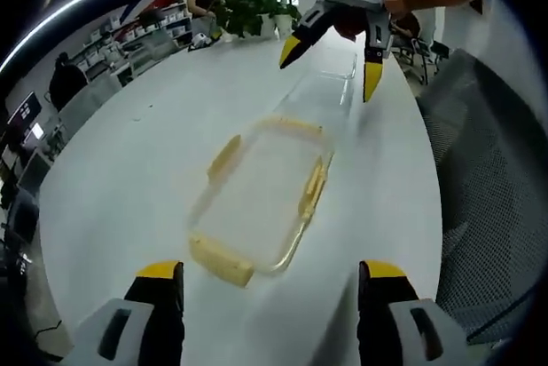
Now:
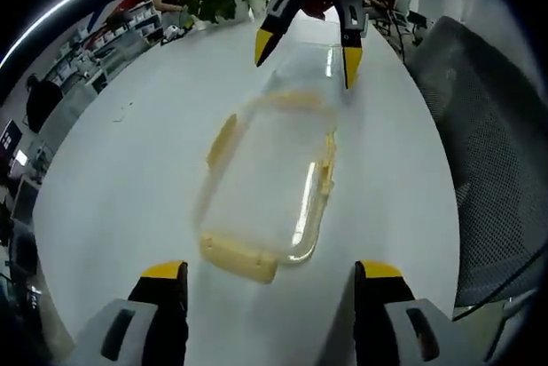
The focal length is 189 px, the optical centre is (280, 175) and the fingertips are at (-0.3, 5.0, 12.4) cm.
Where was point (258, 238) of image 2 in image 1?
[242, 246]
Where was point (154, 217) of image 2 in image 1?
[156, 216]
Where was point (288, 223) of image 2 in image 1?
[270, 237]
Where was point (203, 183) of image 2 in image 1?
[202, 192]
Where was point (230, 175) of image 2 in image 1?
[227, 189]
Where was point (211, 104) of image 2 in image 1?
[223, 120]
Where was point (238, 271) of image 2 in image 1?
[218, 272]
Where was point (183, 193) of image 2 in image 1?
[184, 198]
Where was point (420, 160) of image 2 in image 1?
[410, 193]
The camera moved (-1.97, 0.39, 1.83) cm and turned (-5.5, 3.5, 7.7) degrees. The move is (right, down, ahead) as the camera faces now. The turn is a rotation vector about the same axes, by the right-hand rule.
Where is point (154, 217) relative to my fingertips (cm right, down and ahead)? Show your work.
Match in image 1: (156, 216)
Lens distortion: too large to triangulate
Estimated depth ~ 16.5 cm
Right of the camera ~ -13.4 cm
Down from the camera ~ 4.4 cm
From the fingertips = (right, down, depth) - fingertips = (-13.4, 4.4, 16.5) - (-0.3, 5.0, 12.4) = (-13.1, -0.6, 4.1) cm
Would closing now pinch that exact spot? no
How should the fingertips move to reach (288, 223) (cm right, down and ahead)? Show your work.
Match in image 1: (270, 237)
Lens distortion: small
Without the rotation = (270, 237) rotated by (5.5, -3.5, -7.7) degrees = (266, 219)
Parallax in x = 266 - 288 = -22 px
Pixels from centre = 266 - 280 = -14 px
Depth = (focal length * move right - pixels from centre * move ahead) / parallax = (189 * (-1.97) - (-14) * 1.83) / (-22) = (-372.33 - (-25.62)) / (-22) = -346.71 / (-22) = 15.8 cm
Right of the camera = (x - centre x) * depth / focal length = (288 - 280) * 15.8 / 189 = 0.7 cm
Down from the camera = (y - centre y) * depth / focal length = (223 - 175) * 15.8 / 189 = 4.0 cm
From the fingertips = (right, down, depth) - fingertips = (0.7, 4.0, 15.8) - (-0.3, 5.0, 12.4) = (1.0, -1.0, 3.4) cm
Would closing now pinch that exact spot? no
